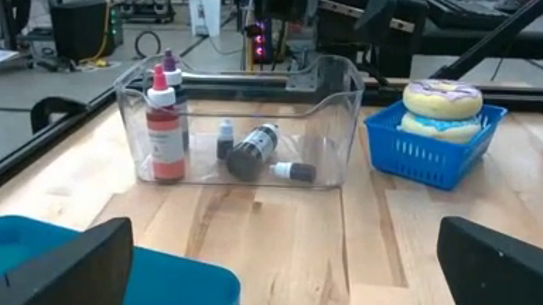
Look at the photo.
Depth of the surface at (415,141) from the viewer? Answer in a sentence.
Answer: Measured from the camera, the surface at (415,141) is 18.8 inches away.
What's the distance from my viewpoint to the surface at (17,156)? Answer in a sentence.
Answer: From the lens, the surface at (17,156) is about 19.9 inches away.
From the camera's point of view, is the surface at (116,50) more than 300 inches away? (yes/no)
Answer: no
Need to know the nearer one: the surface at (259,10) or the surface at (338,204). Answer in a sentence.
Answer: When the surface at (259,10) and the surface at (338,204) are compared by distance to the camera, the closer is the surface at (338,204).
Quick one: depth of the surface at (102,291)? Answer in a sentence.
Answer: The estimated depth of the surface at (102,291) from the camera is 3.4 inches.
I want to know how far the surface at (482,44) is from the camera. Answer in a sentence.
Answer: Measured from the camera, the surface at (482,44) is 27.2 inches away.
